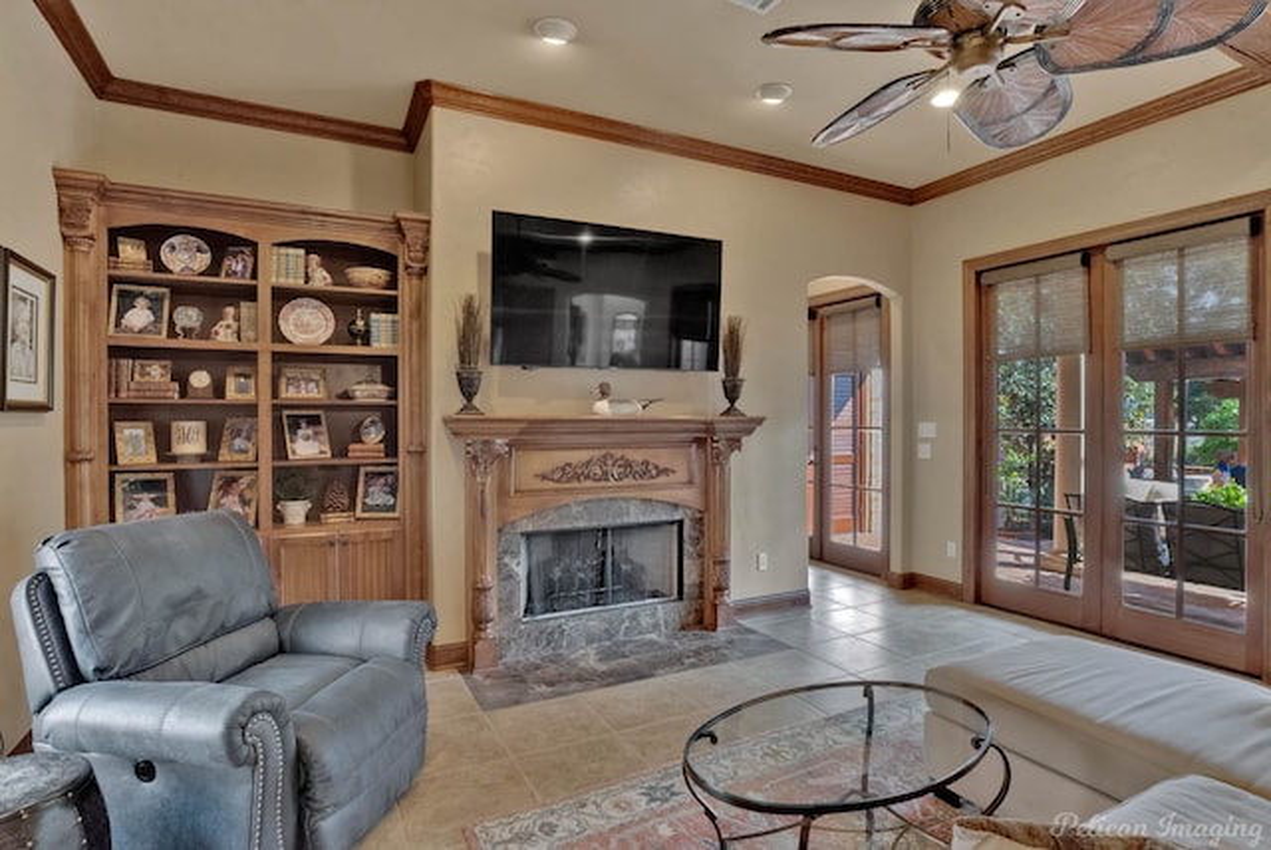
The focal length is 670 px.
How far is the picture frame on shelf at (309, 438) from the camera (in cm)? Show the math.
Endpoints: (284, 435), (329, 435)
Physical size ≈ 24.8 cm
Apparent size = 329 - 284 = 45 px
Depth = focal length * physical size / apparent size = 670 * 24.8 / 45 = 369.2 cm
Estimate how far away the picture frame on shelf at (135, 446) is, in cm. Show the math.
Endpoints: (135, 421), (135, 465)
Physical size ≈ 22.1 cm
Apparent size = 465 - 421 = 44 px
Depth = focal length * physical size / apparent size = 670 * 22.1 / 44 = 336.5 cm
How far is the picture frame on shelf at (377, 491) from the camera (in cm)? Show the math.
Endpoints: (376, 465), (376, 518)
Physical size ≈ 29.7 cm
Apparent size = 518 - 465 = 53 px
Depth = focal length * physical size / apparent size = 670 * 29.7 / 53 = 375.5 cm
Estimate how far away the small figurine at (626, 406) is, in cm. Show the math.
Endpoints: (599, 382), (659, 402)
Physical size ≈ 36.4 cm
Apparent size = sqrt((659 - 599)^2 + (402 - 382)^2) = 63 px
Depth = focal length * physical size / apparent size = 670 * 36.4 / 63 = 387.1 cm
